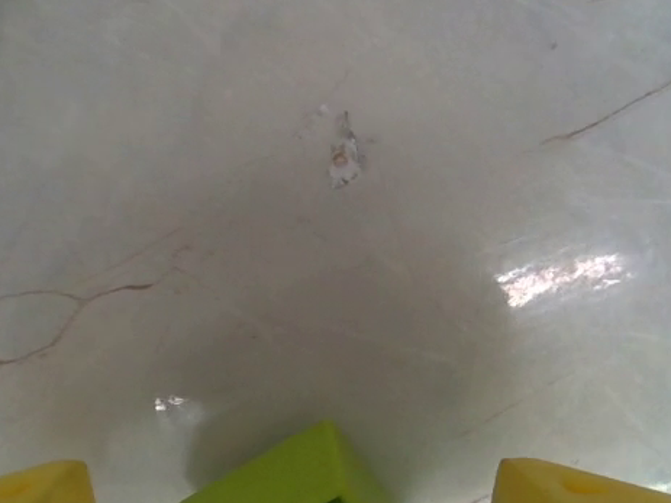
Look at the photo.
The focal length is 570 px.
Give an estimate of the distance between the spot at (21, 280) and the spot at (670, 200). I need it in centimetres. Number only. 10.8
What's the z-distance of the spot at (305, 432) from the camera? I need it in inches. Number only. 3.9
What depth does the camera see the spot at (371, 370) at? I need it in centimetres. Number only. 10.0
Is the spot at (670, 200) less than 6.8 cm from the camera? No.
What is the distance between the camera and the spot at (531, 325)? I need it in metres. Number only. 0.102
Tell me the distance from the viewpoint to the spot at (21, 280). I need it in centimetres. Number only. 8.8
